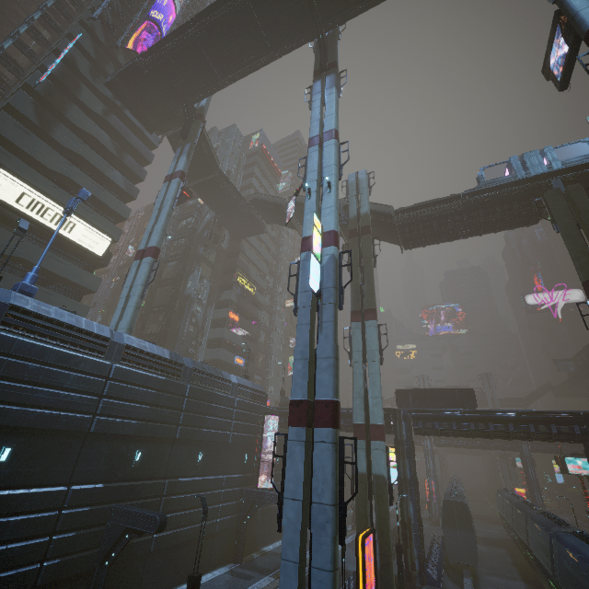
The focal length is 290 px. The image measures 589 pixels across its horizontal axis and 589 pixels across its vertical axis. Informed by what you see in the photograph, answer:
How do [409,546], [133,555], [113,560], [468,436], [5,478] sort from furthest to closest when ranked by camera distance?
[468,436] → [409,546] → [133,555] → [113,560] → [5,478]

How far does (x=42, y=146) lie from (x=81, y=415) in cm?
2457

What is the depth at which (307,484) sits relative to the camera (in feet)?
38.3

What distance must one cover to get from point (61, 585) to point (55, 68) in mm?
39262

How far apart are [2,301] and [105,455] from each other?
9326 mm

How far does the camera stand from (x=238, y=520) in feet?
79.3

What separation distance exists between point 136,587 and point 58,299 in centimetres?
2142

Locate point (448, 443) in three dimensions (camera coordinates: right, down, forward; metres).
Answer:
(25.78, 24.86, 49.25)

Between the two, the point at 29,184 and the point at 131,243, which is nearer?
the point at 29,184

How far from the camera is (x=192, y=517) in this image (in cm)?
2033

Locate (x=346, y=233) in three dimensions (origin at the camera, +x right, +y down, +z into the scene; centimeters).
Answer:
(617, -726, 3494)

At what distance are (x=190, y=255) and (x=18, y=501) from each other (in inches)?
1311

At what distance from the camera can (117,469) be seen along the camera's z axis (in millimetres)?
16484

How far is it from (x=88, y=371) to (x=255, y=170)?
49.4 metres

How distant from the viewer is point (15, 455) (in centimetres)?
1276

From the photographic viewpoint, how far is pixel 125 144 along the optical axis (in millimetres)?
34250

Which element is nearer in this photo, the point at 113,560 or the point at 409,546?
the point at 113,560

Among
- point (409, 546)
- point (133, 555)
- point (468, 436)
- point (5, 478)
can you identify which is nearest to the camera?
point (5, 478)

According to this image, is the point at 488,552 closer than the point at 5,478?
No

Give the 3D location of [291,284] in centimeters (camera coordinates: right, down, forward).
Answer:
(-81, -244, 7425)

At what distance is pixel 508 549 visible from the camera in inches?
1433

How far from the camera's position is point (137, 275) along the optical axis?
23.2 meters

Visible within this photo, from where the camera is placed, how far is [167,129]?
36.4 m
